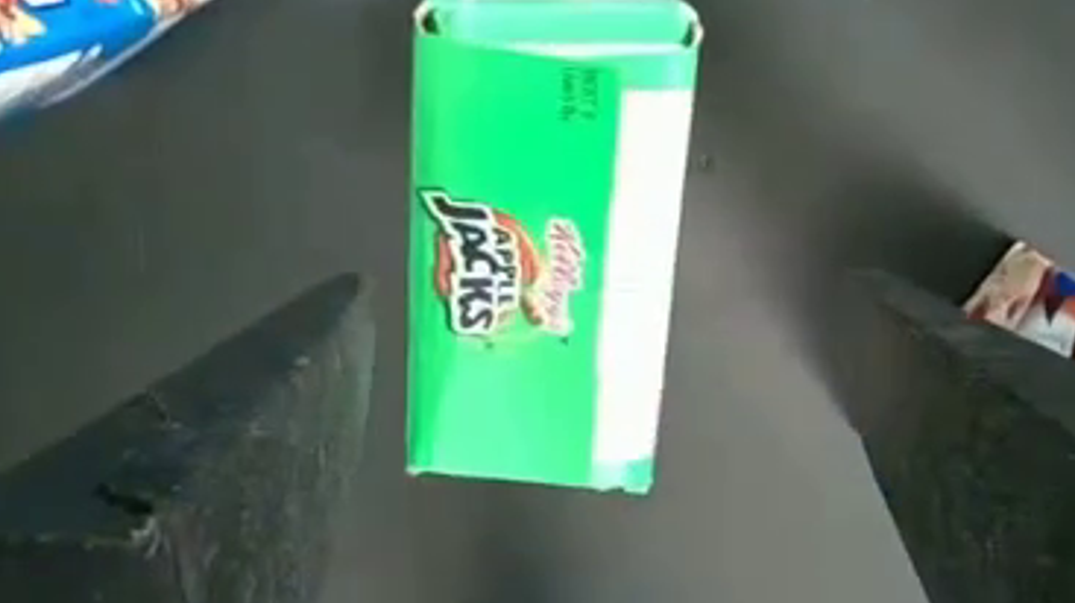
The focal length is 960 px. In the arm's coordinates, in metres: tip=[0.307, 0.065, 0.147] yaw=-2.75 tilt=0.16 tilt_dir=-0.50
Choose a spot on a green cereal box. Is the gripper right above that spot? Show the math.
Green cereal box: pixel (555, 48)
Going straight down, the gripper lands at: (633, 271)
Offset right in the image: about -0.011 m
Offset up in the image: about 0.029 m
Image right, in the arm's axes = (cos(yaw), sin(yaw)) = (cos(-2.75), sin(-2.75)) = (-0.924, -0.382)
Image up, in the arm's axes = (-sin(yaw), cos(yaw)) = (0.382, -0.924)
Move = offset right * image right + offset up * image up = -0.011 * (-0.924, -0.382) + 0.029 * (0.382, -0.924) = (0.021, -0.023) m
Goal = tip + move = (0.307, 0.065) + (0.021, -0.023) = (0.328, 0.042) m
Length of the move = sqrt(0.021^2 + (-0.023)^2) = 0.031 m
Lined up (within 0.02 m)? 0.031 >= 0.02, so no
